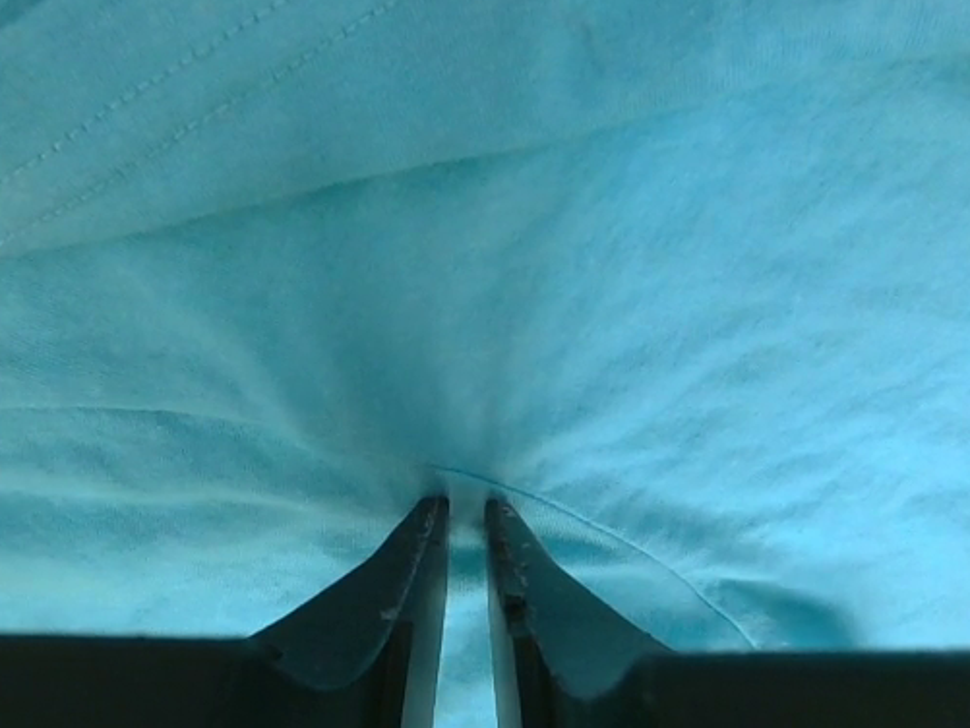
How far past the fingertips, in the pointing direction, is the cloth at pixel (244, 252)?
~10 millimeters.
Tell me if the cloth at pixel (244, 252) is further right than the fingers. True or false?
False.
